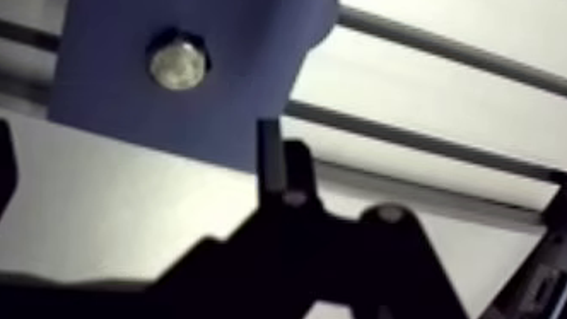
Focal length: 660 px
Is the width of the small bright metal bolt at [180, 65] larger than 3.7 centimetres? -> No
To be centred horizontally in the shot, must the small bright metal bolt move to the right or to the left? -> Right
